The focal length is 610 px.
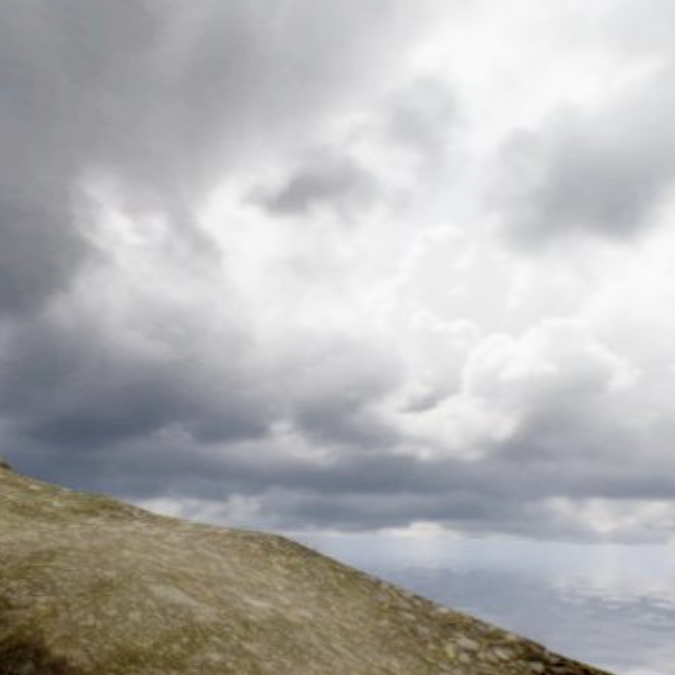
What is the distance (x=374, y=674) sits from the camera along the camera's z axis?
2155cm

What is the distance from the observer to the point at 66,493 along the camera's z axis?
4338cm

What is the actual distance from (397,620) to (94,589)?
18.3 m

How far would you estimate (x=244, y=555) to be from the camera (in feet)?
106

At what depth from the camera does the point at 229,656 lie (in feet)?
52.5

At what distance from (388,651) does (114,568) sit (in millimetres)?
13439

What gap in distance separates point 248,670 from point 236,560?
14713mm

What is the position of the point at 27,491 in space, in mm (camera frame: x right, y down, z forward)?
(-23459, 11956, 42040)

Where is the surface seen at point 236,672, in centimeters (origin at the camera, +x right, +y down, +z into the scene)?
(-273, 921, 1536)

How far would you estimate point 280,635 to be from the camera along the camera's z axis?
19.6 metres

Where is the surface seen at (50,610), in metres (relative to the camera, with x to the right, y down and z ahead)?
(-8.16, 7.90, 15.51)

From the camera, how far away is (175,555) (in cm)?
2463

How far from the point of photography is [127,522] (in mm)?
38459

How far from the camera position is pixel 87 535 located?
22.4 m

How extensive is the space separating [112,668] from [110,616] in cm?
235

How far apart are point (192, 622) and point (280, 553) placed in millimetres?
18225

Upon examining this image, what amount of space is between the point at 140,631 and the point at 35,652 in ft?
9.58

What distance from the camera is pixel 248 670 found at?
15715 mm
